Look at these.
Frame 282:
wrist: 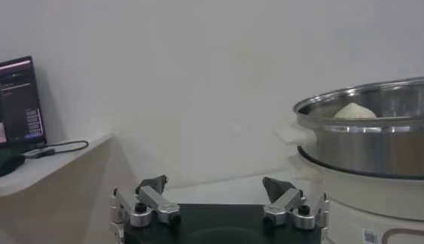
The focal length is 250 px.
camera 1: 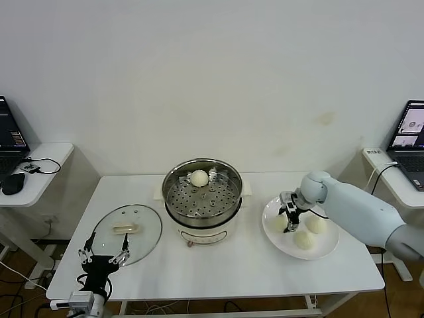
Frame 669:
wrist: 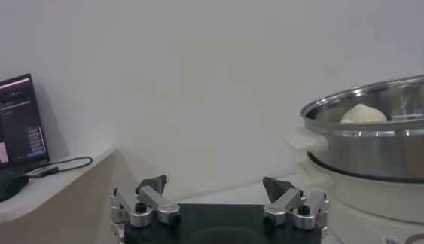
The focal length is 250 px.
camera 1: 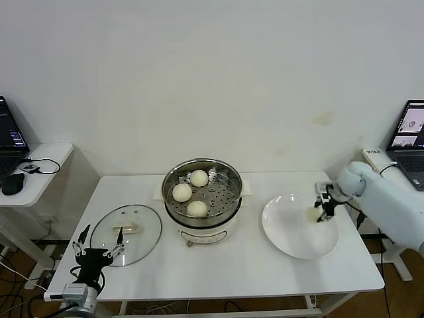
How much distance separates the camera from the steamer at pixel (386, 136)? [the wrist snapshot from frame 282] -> 285 millimetres.
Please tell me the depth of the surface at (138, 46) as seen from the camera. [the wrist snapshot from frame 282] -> 667 millimetres.
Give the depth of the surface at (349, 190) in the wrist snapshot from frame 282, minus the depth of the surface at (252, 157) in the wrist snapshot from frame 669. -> -368 millimetres.
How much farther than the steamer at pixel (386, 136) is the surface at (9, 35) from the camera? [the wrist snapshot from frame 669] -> 374 millimetres.
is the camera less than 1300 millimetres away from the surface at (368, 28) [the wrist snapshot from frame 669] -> Yep.
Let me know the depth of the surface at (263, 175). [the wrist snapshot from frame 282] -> 710 millimetres.
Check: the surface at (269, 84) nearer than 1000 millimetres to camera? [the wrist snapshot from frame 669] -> Yep.
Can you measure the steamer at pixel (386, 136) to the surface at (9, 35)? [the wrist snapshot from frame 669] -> 878 millimetres.
